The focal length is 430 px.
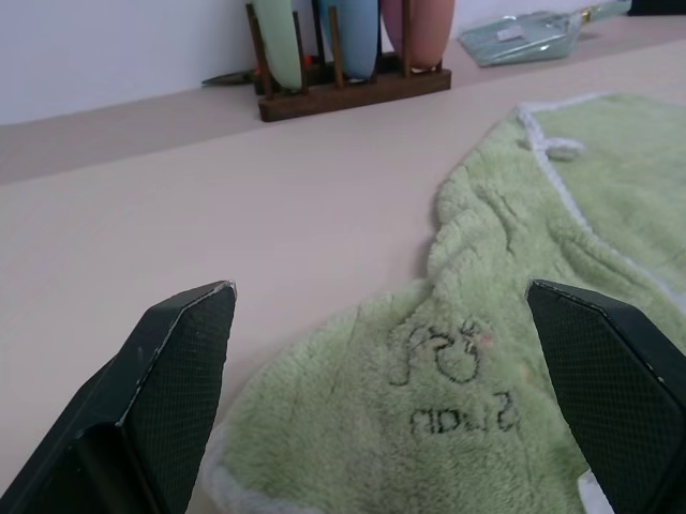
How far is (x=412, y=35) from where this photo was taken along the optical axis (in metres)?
0.438

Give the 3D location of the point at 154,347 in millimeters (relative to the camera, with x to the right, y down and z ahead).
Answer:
(-29, 14, 66)

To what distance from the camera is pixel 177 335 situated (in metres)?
0.071

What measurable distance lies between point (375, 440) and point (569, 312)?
84 millimetres

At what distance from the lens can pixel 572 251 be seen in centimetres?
22.0

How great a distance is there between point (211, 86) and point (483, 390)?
54.9 cm

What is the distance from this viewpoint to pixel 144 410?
0.060 meters

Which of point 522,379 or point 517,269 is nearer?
point 522,379

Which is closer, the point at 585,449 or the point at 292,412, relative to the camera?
the point at 585,449

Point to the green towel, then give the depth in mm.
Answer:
(461, 375), 156 mm

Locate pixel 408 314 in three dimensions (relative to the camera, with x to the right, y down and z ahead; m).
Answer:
(0.029, 0.025, 0.187)

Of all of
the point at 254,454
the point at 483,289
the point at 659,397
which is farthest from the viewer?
the point at 483,289

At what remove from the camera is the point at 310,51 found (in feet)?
1.674

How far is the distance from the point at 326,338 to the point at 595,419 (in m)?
0.119

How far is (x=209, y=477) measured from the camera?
14.0 centimetres

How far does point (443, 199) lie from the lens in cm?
27.0

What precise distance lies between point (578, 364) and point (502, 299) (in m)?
0.115

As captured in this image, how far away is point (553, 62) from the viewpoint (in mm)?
499
